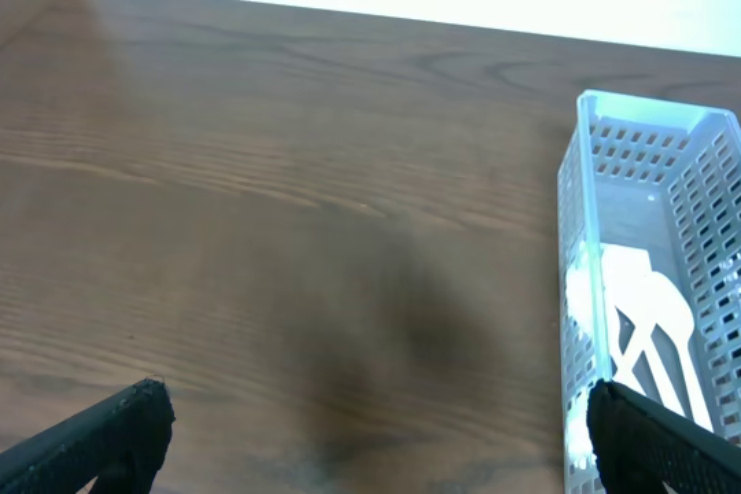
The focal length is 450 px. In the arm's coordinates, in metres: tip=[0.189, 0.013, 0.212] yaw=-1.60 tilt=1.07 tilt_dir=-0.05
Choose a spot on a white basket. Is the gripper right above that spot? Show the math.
White basket: at (647, 124)
Where the gripper would land: below the picture
Error right in the picture ≈ 0.242 m
Error up in the picture ≈ 0.285 m
Picture right, in the arm's axes = (cos(yaw), sin(yaw)) = (cos(-1.60), sin(-1.60)) = (-0.029, -1.000)
Picture up, in the arm's axes = (-sin(yaw), cos(yaw)) = (1.000, -0.029)
Move = error right × picture right + error up × picture up = 0.242 × (-0.029, -1.000) + 0.285 × (1.000, -0.029) = (0.278, -0.250) m
Goal = tip + move = (0.189, 0.013) + (0.278, -0.250) = (0.467, -0.237) m
Distance to move = √(0.278² + (-0.250)²) = 0.374 m
Lined up (within 0.02 m)? 0.374 ≥ 0.02, so no
